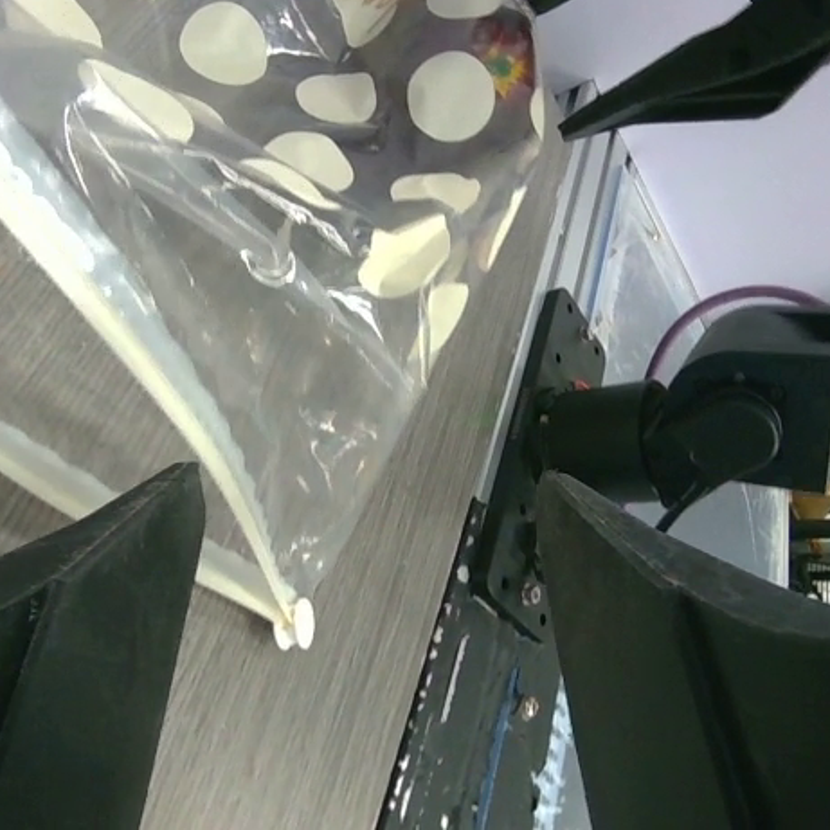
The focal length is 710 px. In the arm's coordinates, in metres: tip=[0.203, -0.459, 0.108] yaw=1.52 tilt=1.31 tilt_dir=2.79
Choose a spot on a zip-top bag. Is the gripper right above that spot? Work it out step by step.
Zip-top bag: pixel (324, 452)
Going straight down, the gripper lands at: (140, 514)
Error right in the picture: about 0.070 m
Error up in the picture: about 0.031 m
Picture right, in the arm's axes = (cos(yaw), sin(yaw)) = (cos(1.52), sin(1.52)) = (0.051, 0.999)
Picture up, in the arm's axes = (-sin(yaw), cos(yaw)) = (-0.999, 0.051)
Move = error right * picture right + error up * picture up = 0.070 * (0.051, 0.999) + 0.031 * (-0.999, 0.051) = (-0.027, 0.072) m
Target = tip + move = (0.203, -0.459) + (-0.027, 0.072) = (0.176, -0.387) m
Distance to move = sqrt((-0.027)^2 + 0.072^2) = 0.077 m
Lined up (within 0.02 m)? 0.077 >= 0.02, so no
